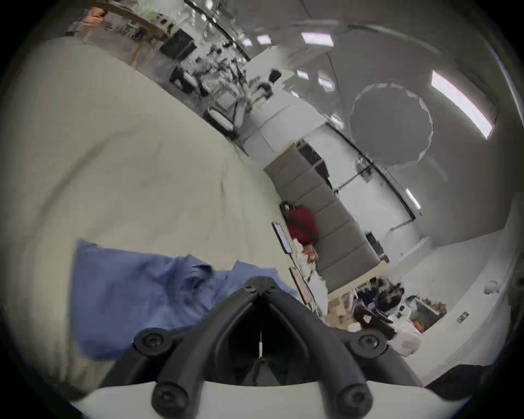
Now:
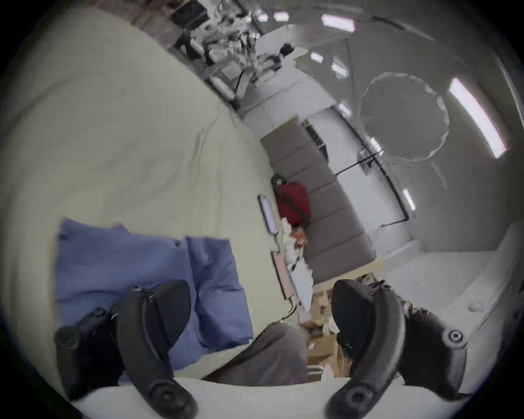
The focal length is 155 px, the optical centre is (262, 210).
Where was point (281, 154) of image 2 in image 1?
[285, 182]
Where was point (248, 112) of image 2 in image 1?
[247, 140]
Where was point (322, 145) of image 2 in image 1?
[321, 161]
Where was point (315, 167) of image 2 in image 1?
[316, 189]
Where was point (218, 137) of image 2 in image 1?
[234, 178]
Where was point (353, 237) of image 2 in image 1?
[358, 247]
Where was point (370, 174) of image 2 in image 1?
[371, 182]
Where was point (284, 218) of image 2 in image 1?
[295, 239]
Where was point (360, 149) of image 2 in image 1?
[358, 158]
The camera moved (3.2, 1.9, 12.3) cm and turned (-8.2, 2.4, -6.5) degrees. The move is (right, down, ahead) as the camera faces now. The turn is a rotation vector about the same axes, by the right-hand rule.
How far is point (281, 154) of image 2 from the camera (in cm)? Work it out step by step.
Same point in image 1: (285, 182)
Lens distortion: small
Without the rotation = (285, 182) rotated by (8.2, -2.4, 6.5) degrees = (283, 161)
Parallax in y = 161 - 154 = 7 px, too small to triangulate
Depth by eye ≈ 103.2 cm
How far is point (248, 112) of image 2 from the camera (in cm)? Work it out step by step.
Same point in image 1: (247, 140)
Lens distortion: too large to triangulate
Depth by eye ≈ 293.6 cm
